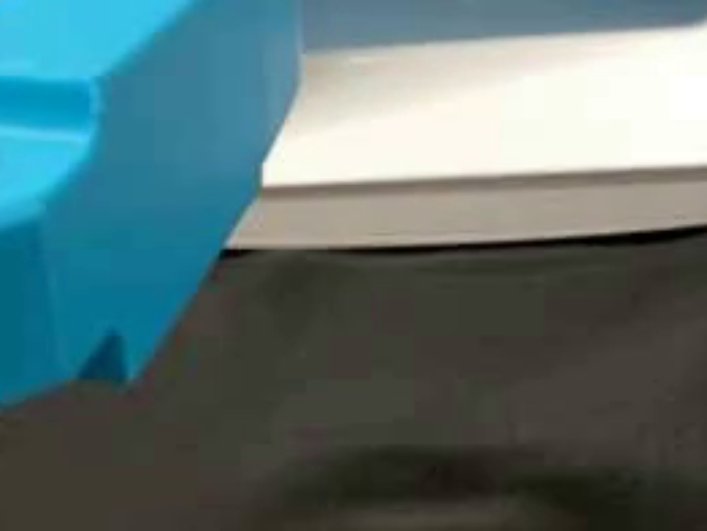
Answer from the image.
1. How much distance separates the camera from the point at (689, 250) in cm?
35.1
2. What's the distance to the point at (247, 288) from the camera position in cm?
37.8
3. What distance separates the point at (63, 451) from the camera in cm?
33.9
4. Please tell me the depth of the point at (667, 71) as seen from the camera. I need it in cm.
38.3
